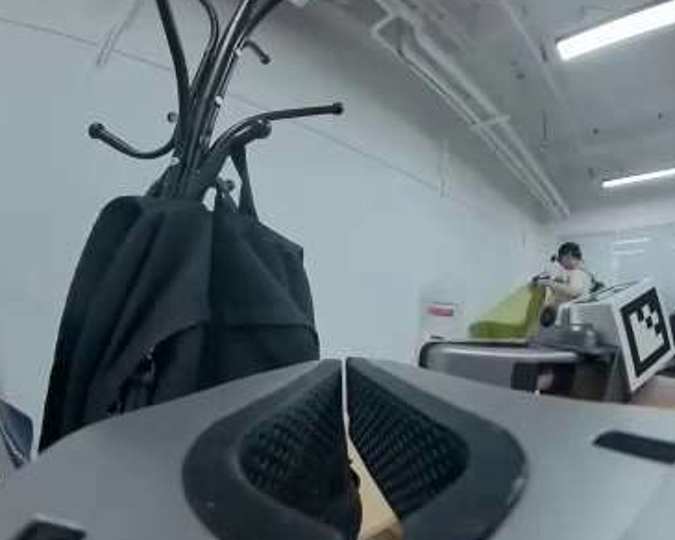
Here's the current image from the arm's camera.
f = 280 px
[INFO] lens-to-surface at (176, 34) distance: 0.21 metres
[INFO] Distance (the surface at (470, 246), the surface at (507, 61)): 2.04 metres
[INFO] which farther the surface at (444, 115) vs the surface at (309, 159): the surface at (444, 115)
